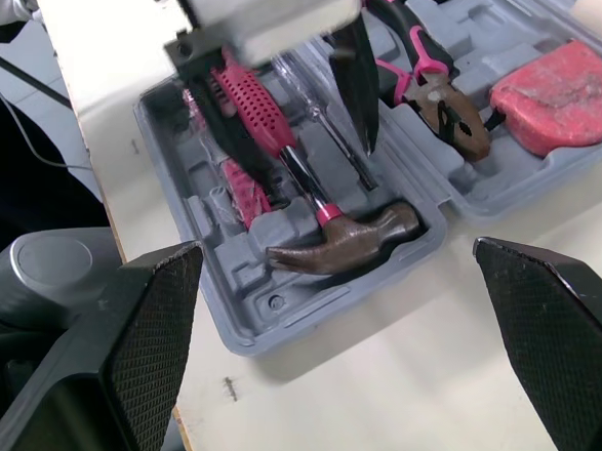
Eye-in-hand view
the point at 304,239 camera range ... 8.1 in
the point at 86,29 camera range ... 14.4 in
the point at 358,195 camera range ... 8.2 in
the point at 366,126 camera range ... 7.7 in
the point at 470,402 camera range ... 6.8 in
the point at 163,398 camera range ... 2.9 in
